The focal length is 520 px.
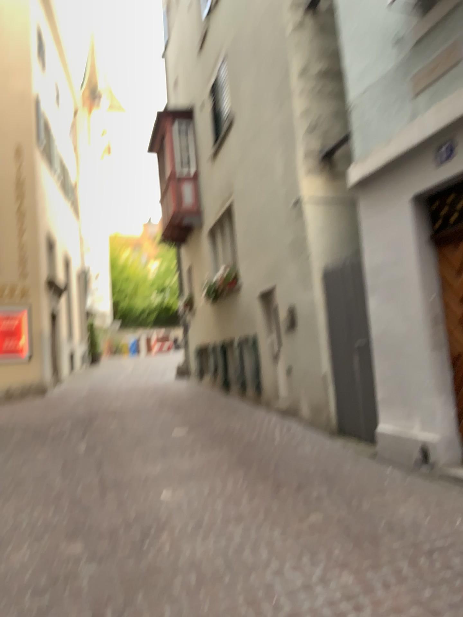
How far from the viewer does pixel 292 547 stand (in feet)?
10.7

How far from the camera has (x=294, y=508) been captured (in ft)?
12.8

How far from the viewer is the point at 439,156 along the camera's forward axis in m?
4.27

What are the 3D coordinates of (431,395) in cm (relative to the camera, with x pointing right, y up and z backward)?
(170, -76, -445)

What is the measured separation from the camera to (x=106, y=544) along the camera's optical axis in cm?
354

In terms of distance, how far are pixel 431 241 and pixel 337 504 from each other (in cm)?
236

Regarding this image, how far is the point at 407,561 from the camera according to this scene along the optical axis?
2.94 m

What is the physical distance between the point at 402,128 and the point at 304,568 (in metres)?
3.61

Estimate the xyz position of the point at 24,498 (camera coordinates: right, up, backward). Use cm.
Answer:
(-180, -166, -450)

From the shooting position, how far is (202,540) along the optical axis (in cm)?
349

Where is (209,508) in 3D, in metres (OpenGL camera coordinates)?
(-0.18, -1.57, -4.05)

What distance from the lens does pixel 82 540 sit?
3.63 metres

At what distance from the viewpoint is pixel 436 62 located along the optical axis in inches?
166

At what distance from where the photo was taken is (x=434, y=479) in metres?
4.29
